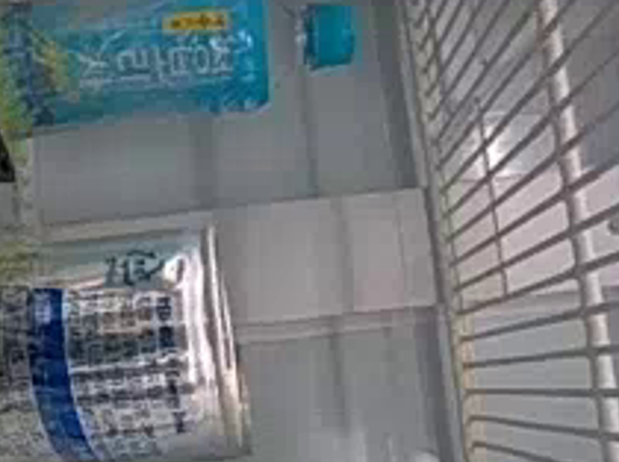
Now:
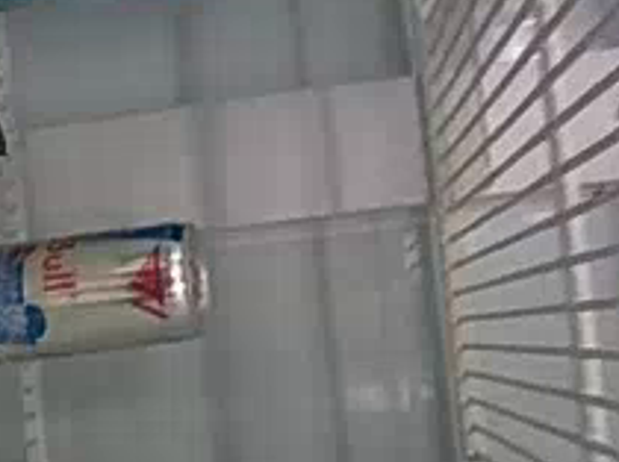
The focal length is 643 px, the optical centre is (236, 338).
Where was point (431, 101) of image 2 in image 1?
[441, 211]
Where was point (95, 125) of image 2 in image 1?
[117, 223]
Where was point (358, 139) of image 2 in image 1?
[370, 244]
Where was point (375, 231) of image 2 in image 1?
[387, 329]
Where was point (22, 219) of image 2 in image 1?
hidden
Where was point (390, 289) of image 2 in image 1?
[402, 385]
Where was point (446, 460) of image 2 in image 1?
out of view
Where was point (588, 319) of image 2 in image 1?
out of view
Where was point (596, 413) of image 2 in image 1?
out of view
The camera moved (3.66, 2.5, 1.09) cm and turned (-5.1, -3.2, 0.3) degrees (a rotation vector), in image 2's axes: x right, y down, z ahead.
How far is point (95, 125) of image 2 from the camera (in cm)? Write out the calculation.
Same point in image 1: (117, 223)
Lens distortion: small
Without the rotation = (117, 223) rotated by (5.1, 3.2, -0.3) degrees = (151, 165)
Disparity in x = 151 - 95 = 56 px
Pixels from centre = 151 - 236 = -85 px
Depth = (focal length * move right - pixels from centre * move ahead) / disparity = (643 * 3.66 - (-85) * 1.09) / 56 = (2353.38 - (-92.65)) / 56 = 2446.03 / 56 = 43.7 cm
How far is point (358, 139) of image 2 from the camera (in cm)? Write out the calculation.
Same point in image 1: (370, 244)
Lens distortion: small
Without the rotation = (370, 244) rotated by (5.1, 3.2, -0.3) degrees = (410, 182)
Disparity in x = 410 - 358 = 52 px
Pixels from centre = 410 - 236 = 174 px
Depth = (focal length * move right - pixels from centre * move ahead) / disparity = (643 * 3.66 - 174 * 1.09) / 52 = (2353.38 - 189.66) / 52 = 2163.72 / 52 = 41.6 cm
